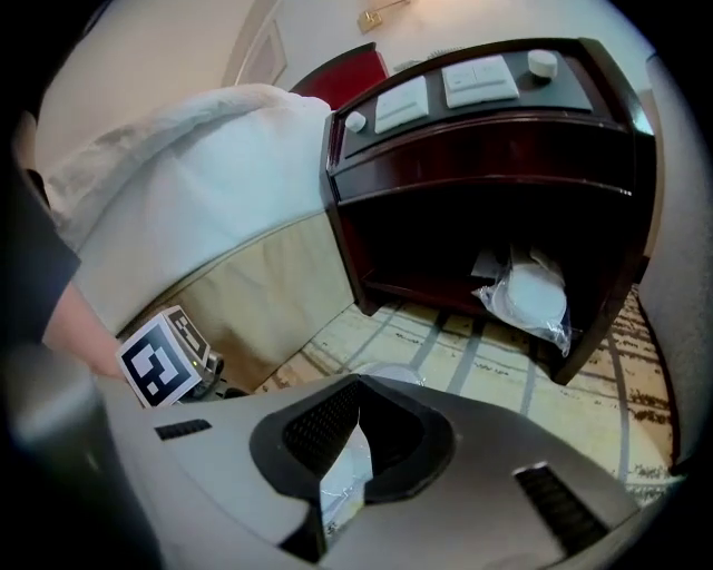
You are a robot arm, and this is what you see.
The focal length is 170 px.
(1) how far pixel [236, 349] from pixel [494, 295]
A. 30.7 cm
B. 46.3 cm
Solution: B
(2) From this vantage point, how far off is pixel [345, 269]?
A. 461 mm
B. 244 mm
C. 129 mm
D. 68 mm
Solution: A
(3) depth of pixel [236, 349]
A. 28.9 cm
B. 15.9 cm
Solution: A
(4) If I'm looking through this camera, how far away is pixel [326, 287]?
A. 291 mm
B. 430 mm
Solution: B
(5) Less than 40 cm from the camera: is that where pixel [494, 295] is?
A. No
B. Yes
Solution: B
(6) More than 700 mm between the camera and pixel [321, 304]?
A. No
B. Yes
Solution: A
